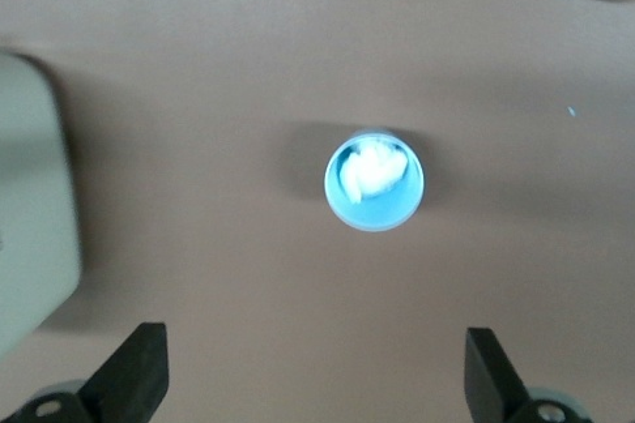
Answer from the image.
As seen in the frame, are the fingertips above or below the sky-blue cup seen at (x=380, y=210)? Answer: Below.
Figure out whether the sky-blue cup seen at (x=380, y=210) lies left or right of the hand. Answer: Right.
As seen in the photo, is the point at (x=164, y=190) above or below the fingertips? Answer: Above.
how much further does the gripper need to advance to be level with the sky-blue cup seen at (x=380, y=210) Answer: Approximately 263 millimetres.
